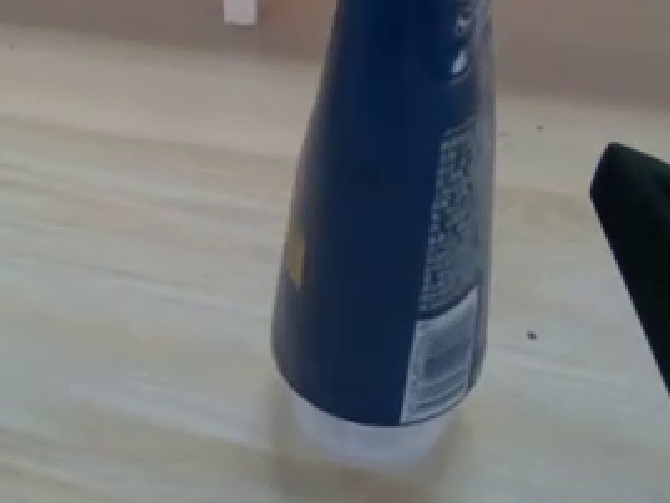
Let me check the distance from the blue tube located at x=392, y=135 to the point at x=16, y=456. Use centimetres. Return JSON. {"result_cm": 15.1}
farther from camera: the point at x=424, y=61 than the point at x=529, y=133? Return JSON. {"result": false}
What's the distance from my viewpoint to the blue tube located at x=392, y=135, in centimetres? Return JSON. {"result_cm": 14.8}
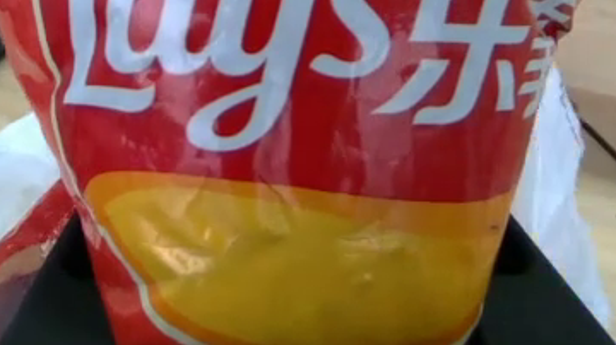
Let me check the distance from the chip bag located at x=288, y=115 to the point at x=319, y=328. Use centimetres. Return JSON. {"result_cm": 2.6}
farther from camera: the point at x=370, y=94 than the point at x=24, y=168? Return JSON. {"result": false}
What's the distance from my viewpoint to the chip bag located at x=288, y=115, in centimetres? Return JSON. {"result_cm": 5.6}
